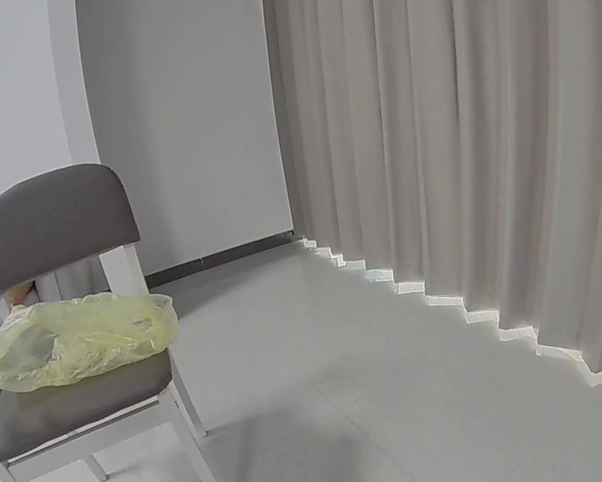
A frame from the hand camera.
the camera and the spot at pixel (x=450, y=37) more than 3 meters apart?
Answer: no
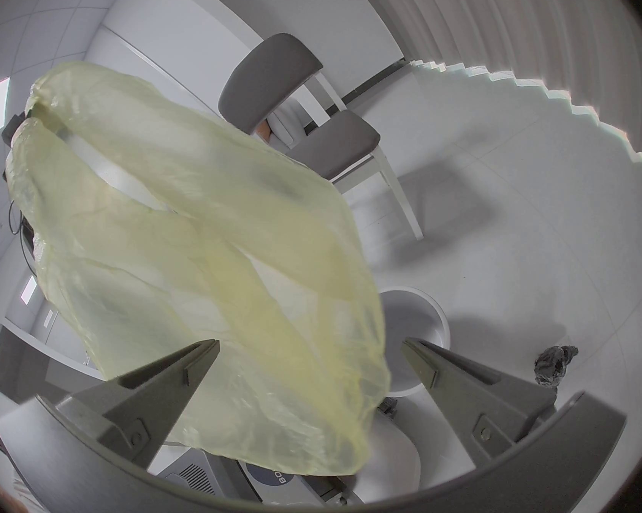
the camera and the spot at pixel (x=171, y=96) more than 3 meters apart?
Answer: no
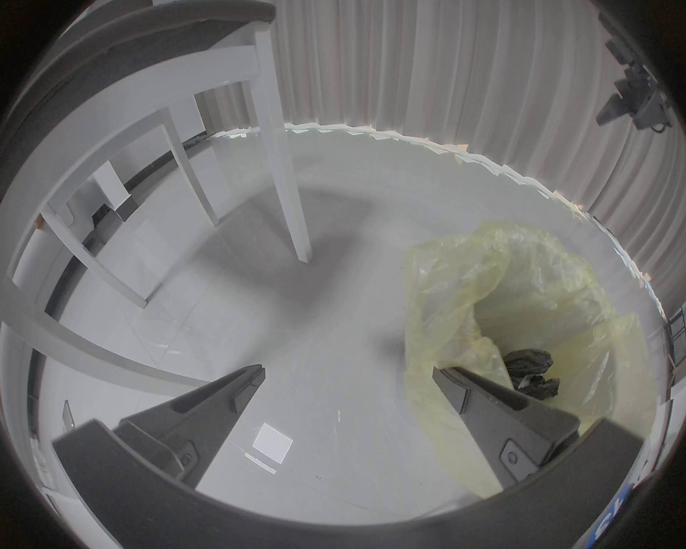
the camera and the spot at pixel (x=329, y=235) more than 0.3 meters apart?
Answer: yes
